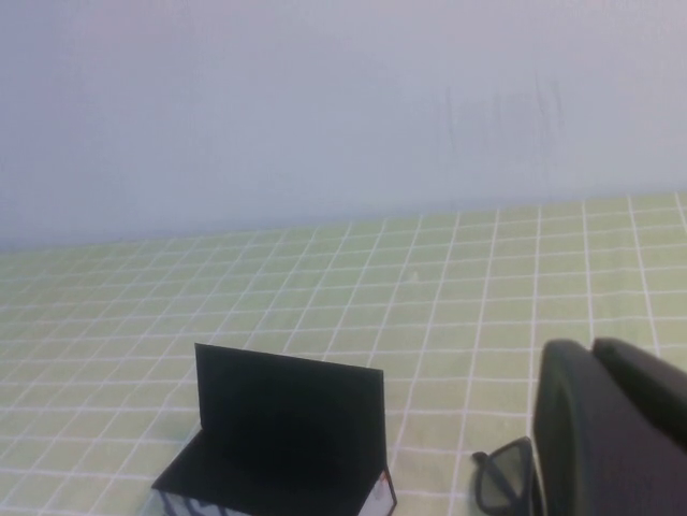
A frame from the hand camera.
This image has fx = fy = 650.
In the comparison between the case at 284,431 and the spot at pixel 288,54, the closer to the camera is the case at 284,431.
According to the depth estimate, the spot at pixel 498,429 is 0.511 meters from the camera.
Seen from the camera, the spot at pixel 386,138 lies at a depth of 0.817 meters.
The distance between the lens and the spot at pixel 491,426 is 0.516 meters.
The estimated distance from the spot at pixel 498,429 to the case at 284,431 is 0.168 meters.
